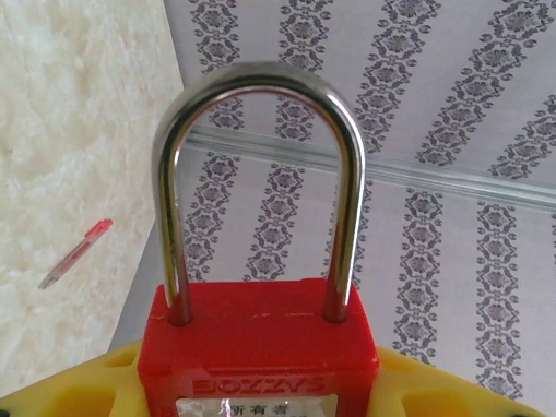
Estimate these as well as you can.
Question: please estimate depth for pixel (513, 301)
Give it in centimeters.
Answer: 75.4cm.

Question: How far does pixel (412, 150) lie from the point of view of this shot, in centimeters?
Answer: 80.8cm.

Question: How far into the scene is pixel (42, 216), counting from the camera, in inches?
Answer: 16.2in.

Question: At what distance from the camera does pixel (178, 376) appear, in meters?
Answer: 0.066m.

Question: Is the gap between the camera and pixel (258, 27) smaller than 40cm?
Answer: No.

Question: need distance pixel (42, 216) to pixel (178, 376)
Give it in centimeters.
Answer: 40.9cm.

